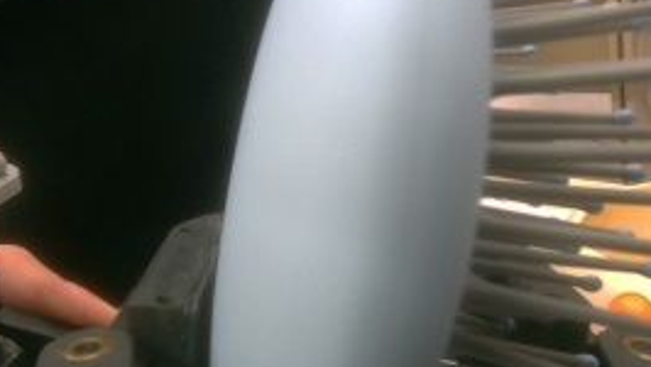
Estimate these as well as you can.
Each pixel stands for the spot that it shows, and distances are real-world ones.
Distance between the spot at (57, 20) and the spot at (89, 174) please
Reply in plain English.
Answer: In the real scene, the spot at (57, 20) and the spot at (89, 174) are separated by 13 inches, point to point.
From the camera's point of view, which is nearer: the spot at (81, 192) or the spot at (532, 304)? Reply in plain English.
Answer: Of the spot at (532, 304) and the spot at (81, 192), the one nearer the lens is the spot at (532, 304).
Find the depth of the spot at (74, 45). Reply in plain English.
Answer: From where the picture was taken, the spot at (74, 45) is about 45 inches away.
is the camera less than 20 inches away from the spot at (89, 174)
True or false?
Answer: False.
